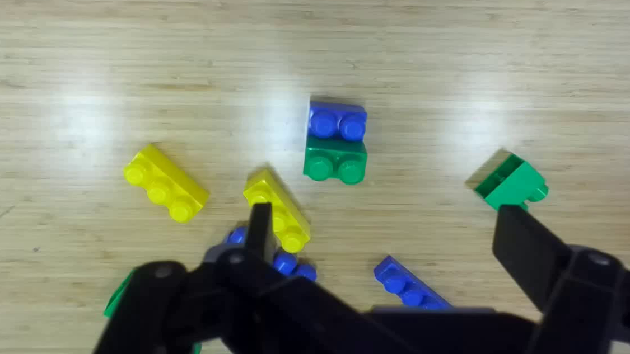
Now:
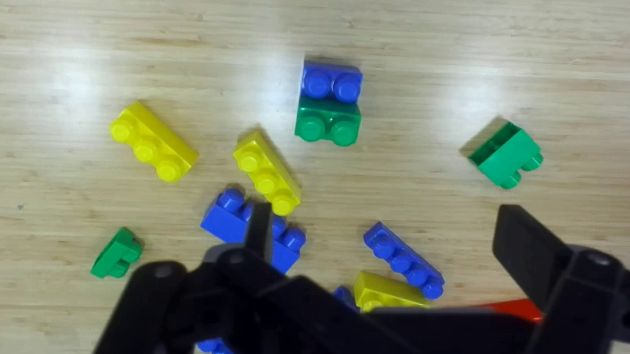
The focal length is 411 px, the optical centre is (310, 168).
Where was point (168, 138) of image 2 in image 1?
[180, 179]
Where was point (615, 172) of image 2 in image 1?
[622, 200]
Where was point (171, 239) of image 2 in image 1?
hidden
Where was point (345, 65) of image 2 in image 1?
[350, 104]
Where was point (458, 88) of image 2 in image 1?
[460, 123]
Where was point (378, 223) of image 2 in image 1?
[388, 257]
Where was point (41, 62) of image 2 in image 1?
[58, 110]
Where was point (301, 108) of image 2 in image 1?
[309, 148]
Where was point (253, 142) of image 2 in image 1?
[262, 181]
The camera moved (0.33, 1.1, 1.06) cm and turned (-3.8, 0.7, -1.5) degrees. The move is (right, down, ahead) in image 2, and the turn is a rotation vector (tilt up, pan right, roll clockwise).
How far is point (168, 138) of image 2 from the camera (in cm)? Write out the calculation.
Match in image 1: (180, 179)
Lens distortion: small
Corrected for the turn = (180, 179) rotated by (3.8, -0.7, 1.5) degrees = (174, 148)
Shift in y = 148 - 138 = 10 px
Pixels from centre = 148 - 168 = -20 px
Depth = (focal length * move down - pixels from centre * move ahead) / shift = (411 * 1.1 - (-20) * 1.06) / 10 = (452.1 - (-21.2)) / 10 = 473.3 / 10 = 47.3 cm
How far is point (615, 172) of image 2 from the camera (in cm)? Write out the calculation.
Match in image 1: (622, 200)
Lens distortion: small
Corrected for the turn = (622, 200) rotated by (3.8, -0.7, 1.5) degrees = (612, 180)
Shift in y = 180 - 172 = 8 px, too small to triangulate
Depth by eye ≈ 52.6 cm
